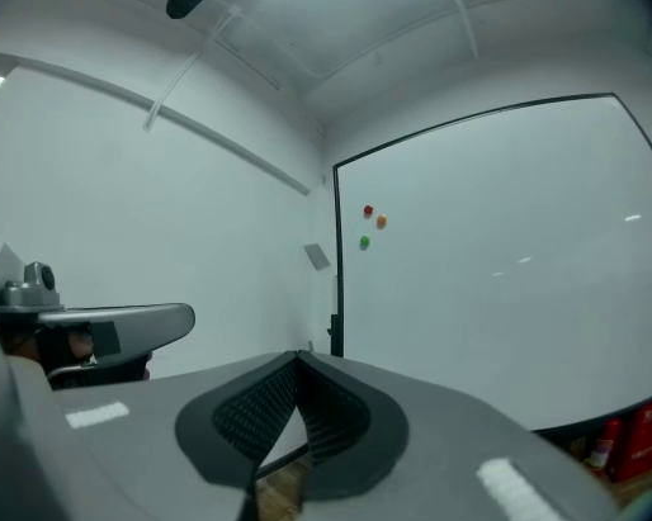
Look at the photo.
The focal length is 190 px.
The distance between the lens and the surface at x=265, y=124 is 1225 millimeters.
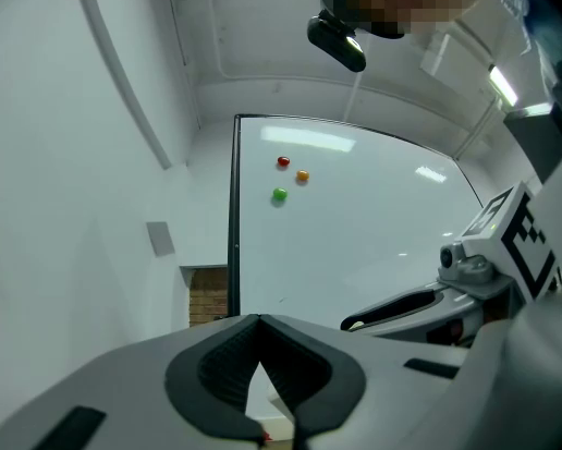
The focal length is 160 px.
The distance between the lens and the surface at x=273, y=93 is 1504 millimeters.
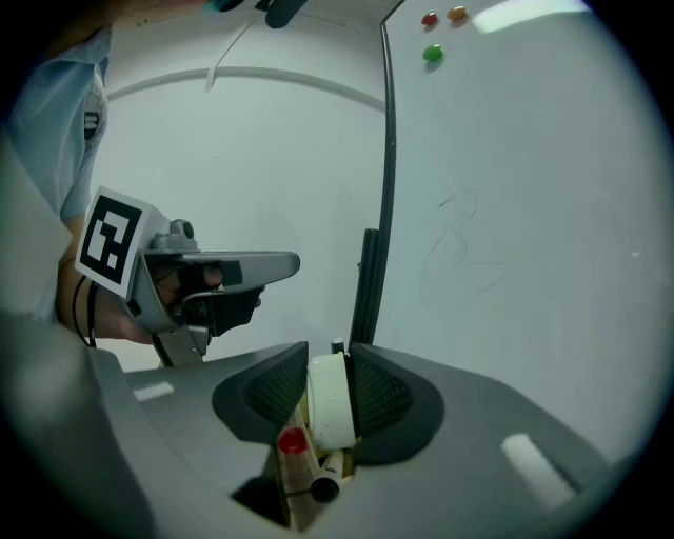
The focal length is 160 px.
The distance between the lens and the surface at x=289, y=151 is 673 millimeters.
